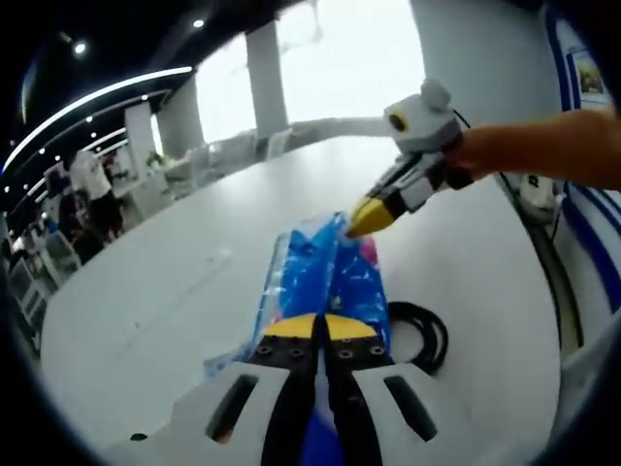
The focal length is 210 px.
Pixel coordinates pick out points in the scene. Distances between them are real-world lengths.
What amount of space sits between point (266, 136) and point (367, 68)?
1.534 meters

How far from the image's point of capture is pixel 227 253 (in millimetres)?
371

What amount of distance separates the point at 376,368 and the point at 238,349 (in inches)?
7.20

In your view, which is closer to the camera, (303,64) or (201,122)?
(303,64)

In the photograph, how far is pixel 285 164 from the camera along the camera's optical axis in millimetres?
968

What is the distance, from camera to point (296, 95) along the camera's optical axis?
7.445ft

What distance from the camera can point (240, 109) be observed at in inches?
111.34

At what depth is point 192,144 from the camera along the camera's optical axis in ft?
12.627

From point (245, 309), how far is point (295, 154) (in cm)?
106.4

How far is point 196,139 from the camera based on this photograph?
370.4 centimetres

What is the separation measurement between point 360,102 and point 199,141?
3578 mm

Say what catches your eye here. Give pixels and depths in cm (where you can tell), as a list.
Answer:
- worktop (146, 291)
- blue plastic bag (326, 277): 14.6 cm
- coiled black cable (425, 333)

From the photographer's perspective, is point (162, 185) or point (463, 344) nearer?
point (463, 344)

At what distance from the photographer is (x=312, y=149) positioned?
1250 mm

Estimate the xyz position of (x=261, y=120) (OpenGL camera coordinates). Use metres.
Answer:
(-0.840, 1.561, -2.658)

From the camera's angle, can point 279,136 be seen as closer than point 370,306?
No

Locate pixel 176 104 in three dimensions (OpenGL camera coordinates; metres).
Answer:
(-3.521, 3.033, -3.485)

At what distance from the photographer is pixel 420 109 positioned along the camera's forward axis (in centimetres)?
17.0
